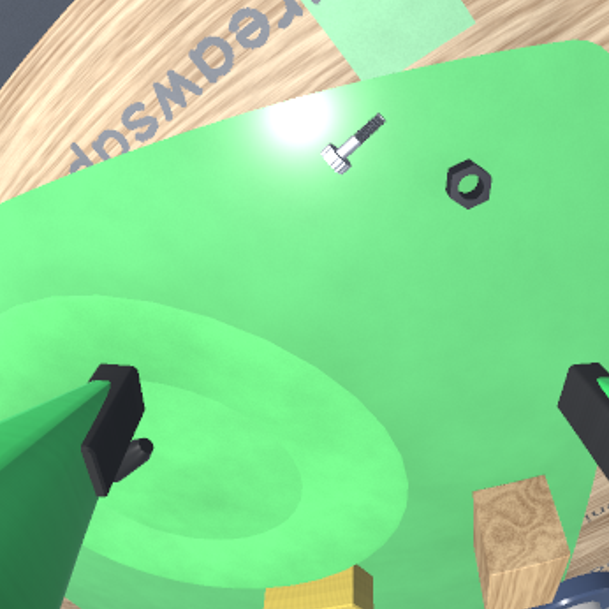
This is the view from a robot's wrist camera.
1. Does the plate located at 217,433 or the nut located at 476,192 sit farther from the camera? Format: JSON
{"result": "plate"}
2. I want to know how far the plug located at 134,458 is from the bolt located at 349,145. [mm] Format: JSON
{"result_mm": 167}
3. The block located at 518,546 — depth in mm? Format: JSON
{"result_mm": 197}
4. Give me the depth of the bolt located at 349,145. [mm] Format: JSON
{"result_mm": 132}
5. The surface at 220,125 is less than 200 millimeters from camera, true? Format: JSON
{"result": true}
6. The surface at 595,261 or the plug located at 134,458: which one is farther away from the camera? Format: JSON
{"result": "plug located at 134,458"}
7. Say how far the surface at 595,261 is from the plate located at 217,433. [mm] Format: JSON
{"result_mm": 172}
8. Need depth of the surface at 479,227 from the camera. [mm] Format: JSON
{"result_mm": 151}
